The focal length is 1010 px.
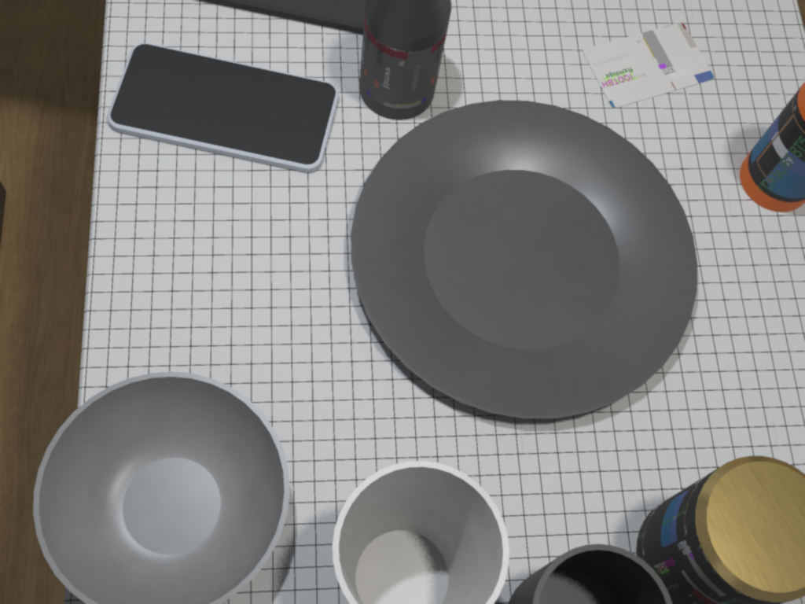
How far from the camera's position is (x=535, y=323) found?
65.9 centimetres

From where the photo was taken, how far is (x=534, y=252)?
2.226 ft

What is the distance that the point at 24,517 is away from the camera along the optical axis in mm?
1279

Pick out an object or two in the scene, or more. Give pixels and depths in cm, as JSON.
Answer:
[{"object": "card", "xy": [648, 64], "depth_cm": 75.0}, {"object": "plate", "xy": [523, 259], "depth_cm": 67.6}]

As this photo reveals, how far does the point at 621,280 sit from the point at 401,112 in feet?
0.625

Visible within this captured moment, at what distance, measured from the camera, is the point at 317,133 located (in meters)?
0.694

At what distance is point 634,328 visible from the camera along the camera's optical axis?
65.6 cm

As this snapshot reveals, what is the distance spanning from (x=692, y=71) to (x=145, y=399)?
1.508 ft

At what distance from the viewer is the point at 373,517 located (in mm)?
556

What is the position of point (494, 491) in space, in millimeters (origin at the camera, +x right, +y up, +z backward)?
(56, -116, -618)

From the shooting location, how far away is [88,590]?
1.777 ft

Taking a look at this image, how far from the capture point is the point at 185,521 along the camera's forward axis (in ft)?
1.939

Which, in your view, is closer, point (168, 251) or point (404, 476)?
point (404, 476)

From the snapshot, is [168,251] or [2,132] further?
[2,132]

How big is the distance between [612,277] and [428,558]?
8.83 inches

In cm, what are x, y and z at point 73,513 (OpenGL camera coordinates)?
(-18.6, -12.0, -57.3)

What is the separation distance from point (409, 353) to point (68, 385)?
850mm
